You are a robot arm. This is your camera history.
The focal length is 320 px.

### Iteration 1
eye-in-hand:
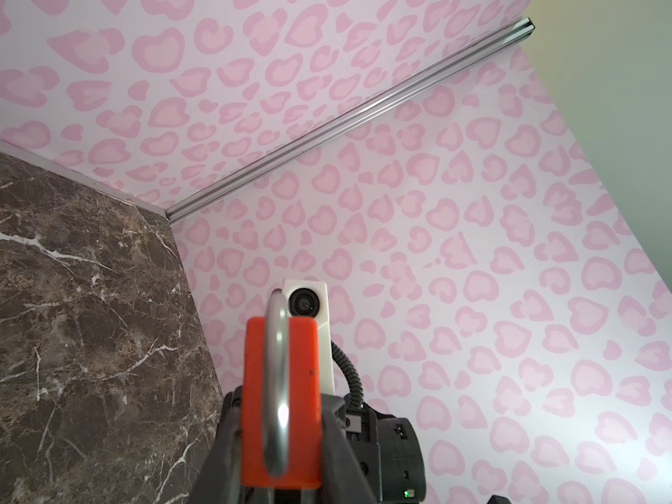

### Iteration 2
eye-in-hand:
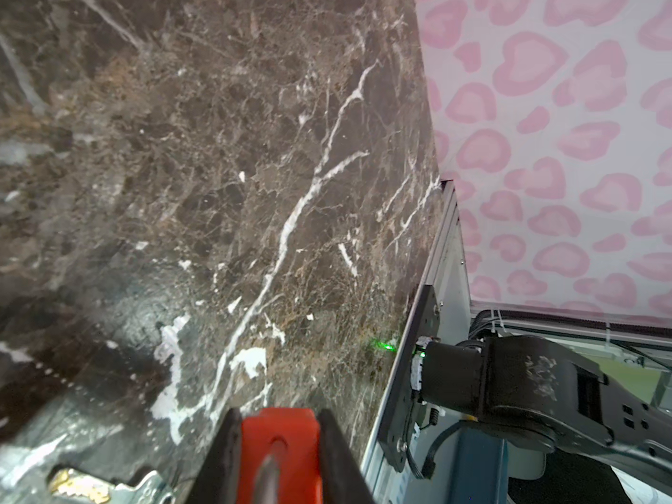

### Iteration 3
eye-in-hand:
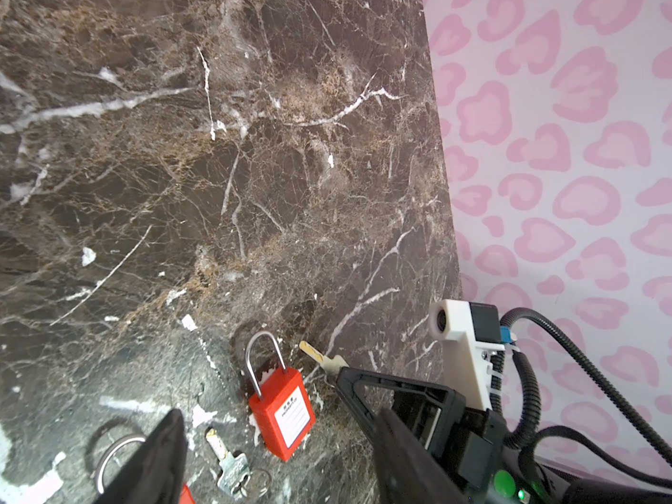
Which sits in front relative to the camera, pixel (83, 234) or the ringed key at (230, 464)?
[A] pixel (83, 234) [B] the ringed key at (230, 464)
[A] pixel (83, 234)
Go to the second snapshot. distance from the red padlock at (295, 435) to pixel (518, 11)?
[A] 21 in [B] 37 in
[A] 21 in
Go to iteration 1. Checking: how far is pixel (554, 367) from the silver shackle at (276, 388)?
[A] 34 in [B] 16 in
[A] 34 in
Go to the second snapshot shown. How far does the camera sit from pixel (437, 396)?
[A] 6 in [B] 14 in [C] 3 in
[B] 14 in
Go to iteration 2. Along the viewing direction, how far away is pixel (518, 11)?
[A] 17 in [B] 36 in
[A] 17 in
